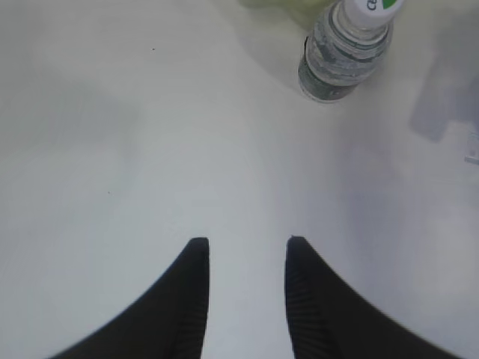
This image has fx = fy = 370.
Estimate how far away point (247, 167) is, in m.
0.391
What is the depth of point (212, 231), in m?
0.392
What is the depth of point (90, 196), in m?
0.405
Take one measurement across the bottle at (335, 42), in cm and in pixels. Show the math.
Physical size ≈ 5.9 cm
Opposite edges: (309, 34), (382, 57)
Apparent size = √((382 − 309)² + (57 − 34)²) = 77 px
